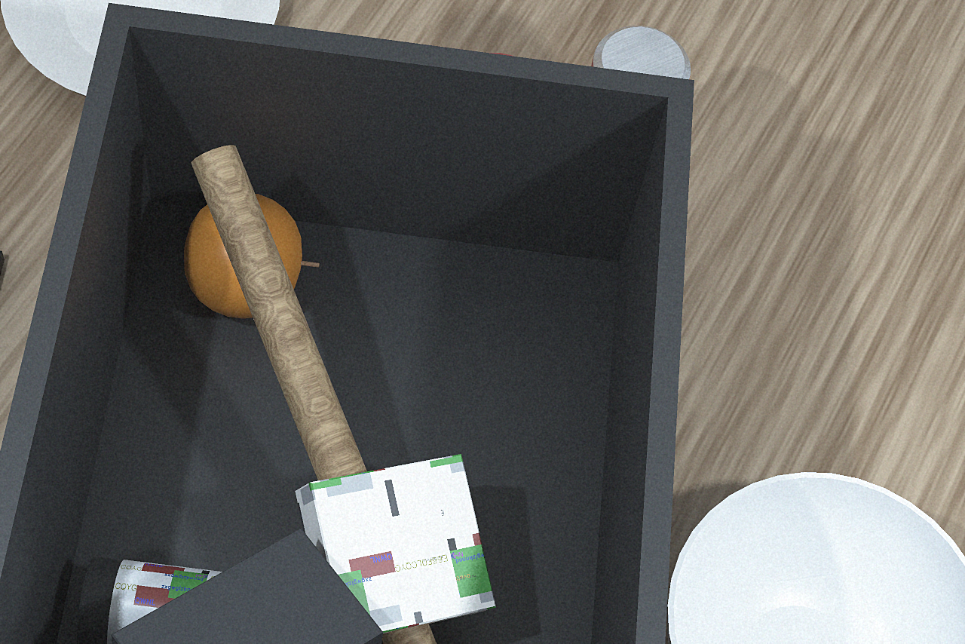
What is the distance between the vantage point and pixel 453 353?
3.495ft

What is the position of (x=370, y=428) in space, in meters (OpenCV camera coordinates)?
(-0.062, 0.059, 1.038)

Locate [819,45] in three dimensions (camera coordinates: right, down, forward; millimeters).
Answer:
(214, -175, 1196)

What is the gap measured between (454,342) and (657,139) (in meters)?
0.175

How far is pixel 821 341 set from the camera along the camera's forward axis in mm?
1093

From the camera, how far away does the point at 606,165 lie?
101.6 cm

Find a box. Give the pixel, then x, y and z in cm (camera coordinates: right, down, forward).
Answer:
(402,541), at (-4.0, 10.8, 93.1)

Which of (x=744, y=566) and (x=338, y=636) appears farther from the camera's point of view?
(x=744, y=566)

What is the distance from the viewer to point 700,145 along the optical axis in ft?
3.778

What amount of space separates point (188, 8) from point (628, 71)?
0.307 metres

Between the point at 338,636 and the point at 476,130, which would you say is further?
the point at 476,130

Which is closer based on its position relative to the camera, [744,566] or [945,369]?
[744,566]

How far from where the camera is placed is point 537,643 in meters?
0.988

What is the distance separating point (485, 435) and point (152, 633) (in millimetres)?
250

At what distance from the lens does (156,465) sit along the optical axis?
1.017m

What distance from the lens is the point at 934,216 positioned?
114.2cm

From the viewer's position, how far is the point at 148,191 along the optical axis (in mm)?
1078

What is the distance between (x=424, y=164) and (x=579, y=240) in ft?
0.359
